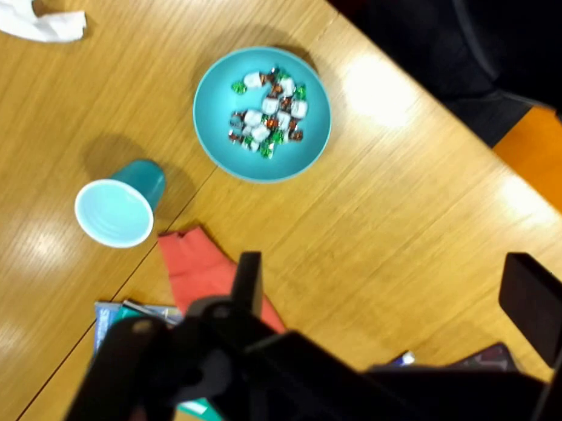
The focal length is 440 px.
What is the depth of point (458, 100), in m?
1.21
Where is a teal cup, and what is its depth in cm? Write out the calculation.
Pixel: (117, 201)
Edges: (83, 229), (164, 188)
Span in the image = sqrt((164 - 83)^2 + (229 - 188)^2) = 91 px
Physical span ≈ 11.9 cm
Depth = focal length * physical span / span in the image = 440 * 11.9 / 91 = 57.5 cm
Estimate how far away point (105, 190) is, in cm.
56.3
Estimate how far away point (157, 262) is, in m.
0.73
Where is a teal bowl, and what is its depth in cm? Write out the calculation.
Pixel: (217, 100)
Edges: (242, 49), (281, 180)
Span in the image = sqrt((281 - 242)^2 + (180 - 49)^2) = 137 px
Physical span ≈ 16.9 cm
Depth = focal length * physical span / span in the image = 440 * 16.9 / 137 = 54.3 cm
